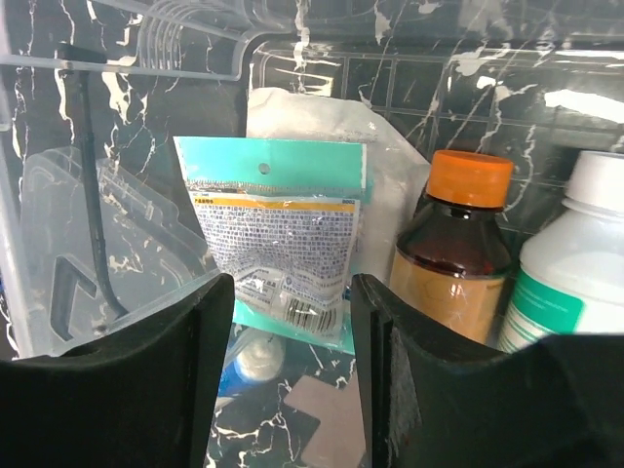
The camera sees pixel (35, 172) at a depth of 300 mm.
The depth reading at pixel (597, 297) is 120 mm.
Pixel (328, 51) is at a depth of 178 mm.
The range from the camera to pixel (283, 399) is 258 mm.
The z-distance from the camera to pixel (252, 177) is 159 mm.
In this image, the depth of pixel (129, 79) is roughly 234 mm.
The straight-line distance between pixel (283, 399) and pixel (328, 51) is 213 mm.
